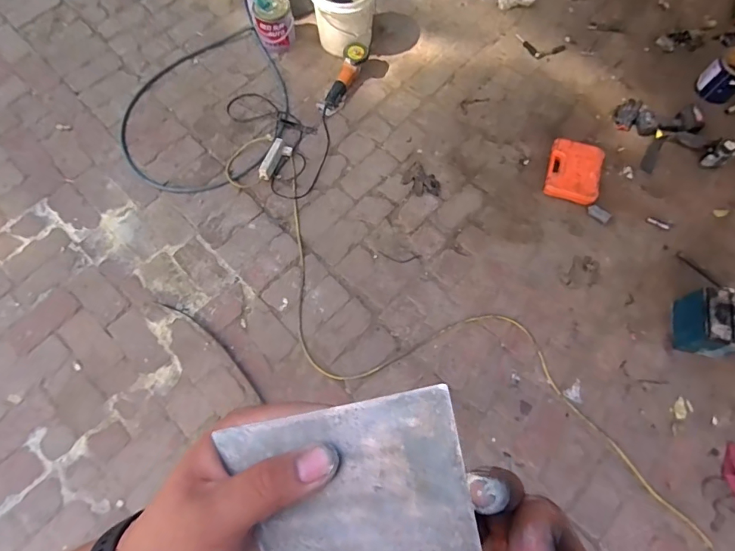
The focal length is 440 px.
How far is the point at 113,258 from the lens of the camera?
1586 millimetres

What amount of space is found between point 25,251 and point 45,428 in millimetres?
632

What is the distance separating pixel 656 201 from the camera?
5.296 feet

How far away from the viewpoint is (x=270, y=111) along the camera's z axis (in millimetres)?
1755

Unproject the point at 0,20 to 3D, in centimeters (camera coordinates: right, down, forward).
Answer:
(-150.9, -105.0, 184.8)

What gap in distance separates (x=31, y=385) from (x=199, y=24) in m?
1.560

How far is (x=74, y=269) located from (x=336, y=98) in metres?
1.149

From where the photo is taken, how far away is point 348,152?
5.573 ft

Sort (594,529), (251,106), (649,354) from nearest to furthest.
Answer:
(594,529)
(649,354)
(251,106)

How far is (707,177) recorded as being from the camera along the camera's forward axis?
5.400 feet

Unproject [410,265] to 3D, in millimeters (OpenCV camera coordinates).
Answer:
(154, -33, 1558)

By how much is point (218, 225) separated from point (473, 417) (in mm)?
1120

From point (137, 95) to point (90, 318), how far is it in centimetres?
90.2

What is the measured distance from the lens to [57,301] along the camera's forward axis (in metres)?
1.530

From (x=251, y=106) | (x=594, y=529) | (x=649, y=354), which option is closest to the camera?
(x=594, y=529)

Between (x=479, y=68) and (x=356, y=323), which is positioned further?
(x=479, y=68)

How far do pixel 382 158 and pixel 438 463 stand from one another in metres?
1.595

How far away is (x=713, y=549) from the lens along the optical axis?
1254mm

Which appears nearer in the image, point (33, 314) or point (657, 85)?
point (33, 314)

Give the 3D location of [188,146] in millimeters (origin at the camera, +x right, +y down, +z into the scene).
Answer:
(-693, -500, 1712)

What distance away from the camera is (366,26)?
1727 mm

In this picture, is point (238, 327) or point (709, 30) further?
point (709, 30)

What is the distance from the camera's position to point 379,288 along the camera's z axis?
1532 mm
